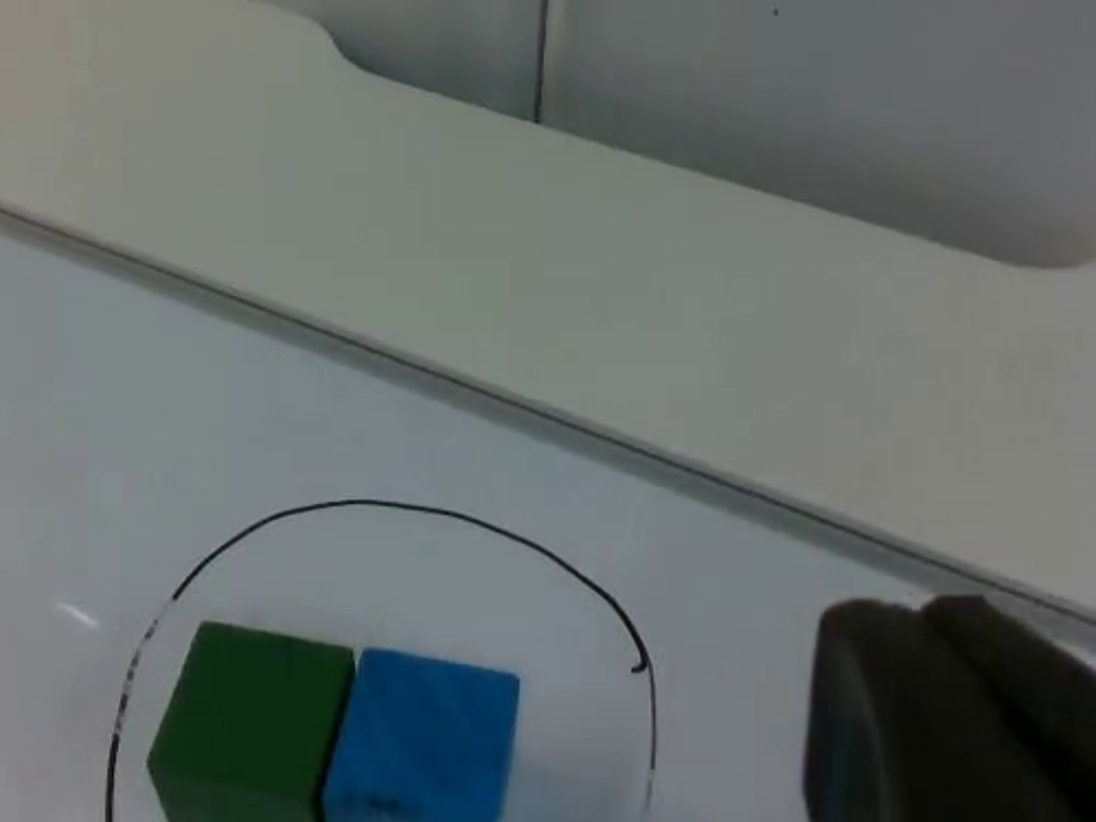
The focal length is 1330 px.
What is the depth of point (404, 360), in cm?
55.4
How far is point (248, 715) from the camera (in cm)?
39.3
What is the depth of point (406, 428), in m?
0.53
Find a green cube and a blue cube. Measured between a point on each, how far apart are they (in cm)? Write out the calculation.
Green cube: at (240, 755), depth ≈ 38.6 cm
Blue cube: at (426, 739), depth ≈ 38.5 cm
Offset in the image plane ≈ 5.4 cm
Depth offset = 38.6 − 38.5 = 0.1 cm
Straight-line distance = √(offset in the image plane² + depth offset²) = √(5.4² + 0.1²) = 5.4 cm
